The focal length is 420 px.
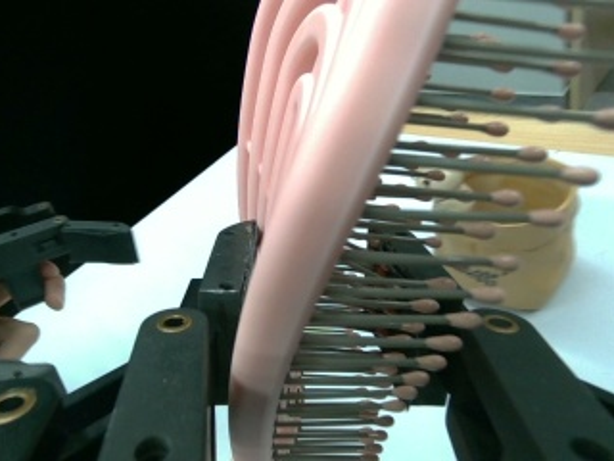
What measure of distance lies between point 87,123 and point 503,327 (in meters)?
1.113

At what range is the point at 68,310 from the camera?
1.464 feet

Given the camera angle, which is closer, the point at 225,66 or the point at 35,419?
the point at 35,419

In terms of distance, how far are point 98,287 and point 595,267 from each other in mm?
463

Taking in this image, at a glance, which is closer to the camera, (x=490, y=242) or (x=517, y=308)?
(x=490, y=242)

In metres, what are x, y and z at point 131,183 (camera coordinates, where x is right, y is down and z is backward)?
(-0.488, -0.131, -1.124)

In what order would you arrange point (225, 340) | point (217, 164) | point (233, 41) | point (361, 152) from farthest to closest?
point (233, 41)
point (217, 164)
point (225, 340)
point (361, 152)

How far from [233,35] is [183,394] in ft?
4.534

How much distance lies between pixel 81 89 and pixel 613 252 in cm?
105.9

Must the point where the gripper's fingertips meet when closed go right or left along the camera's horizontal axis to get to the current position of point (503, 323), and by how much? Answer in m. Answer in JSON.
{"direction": "right", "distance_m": 0.034}

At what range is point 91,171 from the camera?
1.022 meters

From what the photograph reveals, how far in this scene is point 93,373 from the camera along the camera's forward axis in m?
0.360

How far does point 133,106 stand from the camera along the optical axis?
42.27 inches

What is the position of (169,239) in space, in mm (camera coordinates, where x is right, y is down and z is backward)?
(-164, 10, -487)

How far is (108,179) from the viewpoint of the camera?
1065mm

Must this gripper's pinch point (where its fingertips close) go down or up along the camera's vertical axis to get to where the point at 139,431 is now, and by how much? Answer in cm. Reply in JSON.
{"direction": "down", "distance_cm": 1.7}

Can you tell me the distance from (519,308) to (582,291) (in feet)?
0.137

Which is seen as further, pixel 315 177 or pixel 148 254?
pixel 148 254

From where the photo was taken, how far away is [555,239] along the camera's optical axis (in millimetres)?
240

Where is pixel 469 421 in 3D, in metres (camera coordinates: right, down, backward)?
(0.027, 0.031, -0.071)

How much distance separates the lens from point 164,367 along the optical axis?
59mm

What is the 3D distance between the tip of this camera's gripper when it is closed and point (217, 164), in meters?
0.506

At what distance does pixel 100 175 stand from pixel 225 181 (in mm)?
658

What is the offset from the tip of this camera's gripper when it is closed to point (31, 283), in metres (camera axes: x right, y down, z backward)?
(-0.154, 0.023, -0.109)

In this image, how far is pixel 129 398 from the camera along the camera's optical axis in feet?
0.174

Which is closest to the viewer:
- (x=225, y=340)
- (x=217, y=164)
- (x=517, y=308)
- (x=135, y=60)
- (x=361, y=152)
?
(x=361, y=152)

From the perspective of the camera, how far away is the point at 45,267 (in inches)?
8.80
